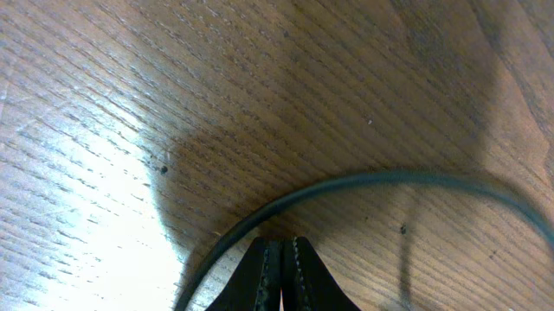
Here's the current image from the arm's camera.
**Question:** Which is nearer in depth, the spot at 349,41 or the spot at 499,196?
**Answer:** spot at 349,41

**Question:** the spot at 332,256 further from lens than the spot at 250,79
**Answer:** yep

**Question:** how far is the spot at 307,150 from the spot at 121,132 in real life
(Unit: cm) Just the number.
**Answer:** 5.5

